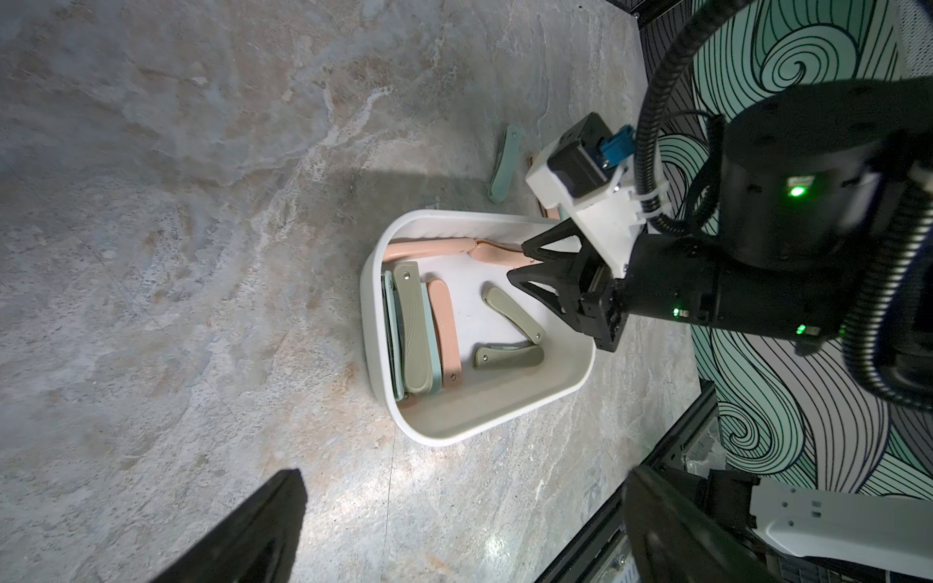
- Tell me the along-axis distance from the gripper's tips to the white rounded plastic storage box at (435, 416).
a) 136 mm b) 221 mm
- a
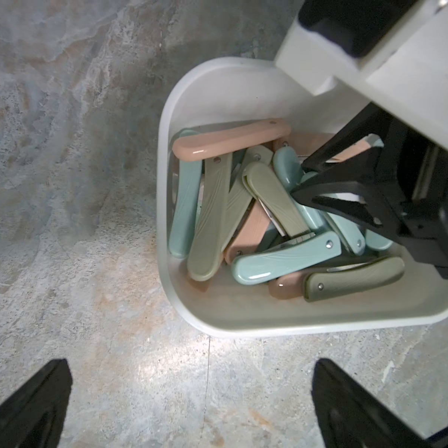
- Tell me the along-axis distance from the gripper's tips to the white storage box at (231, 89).
a) 135 mm b) 66 mm c) 276 mm d) 566 mm
- a
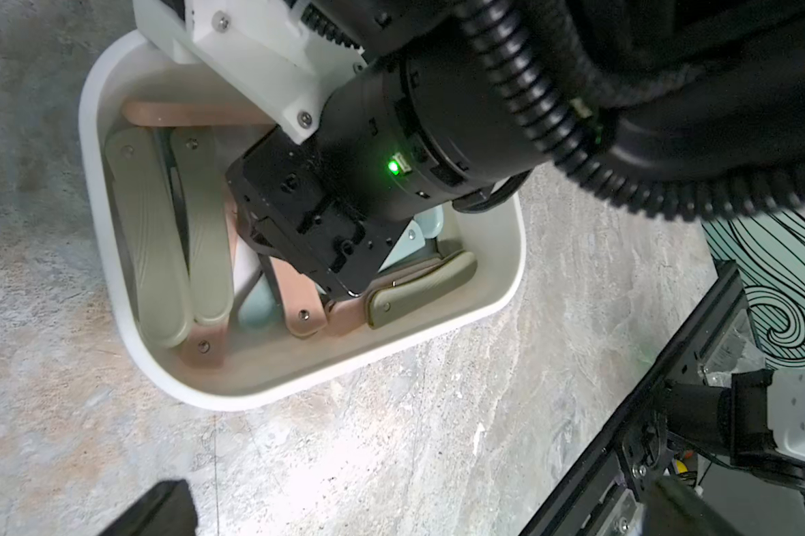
- Tell me the along-axis distance from the gripper's tips to the white storage box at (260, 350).
a) 139 mm b) 229 mm
- a
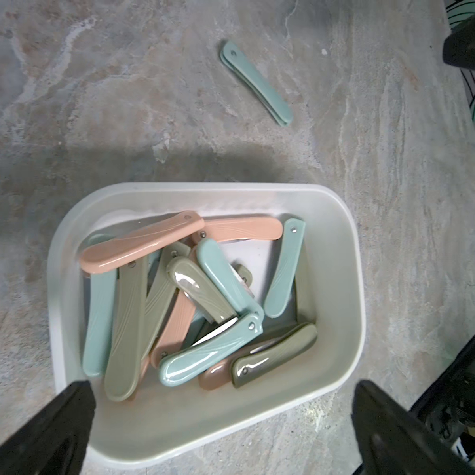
- Tell me the along-axis distance from the gripper's tips to the white storage box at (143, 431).
a) 95 mm b) 44 mm
- b
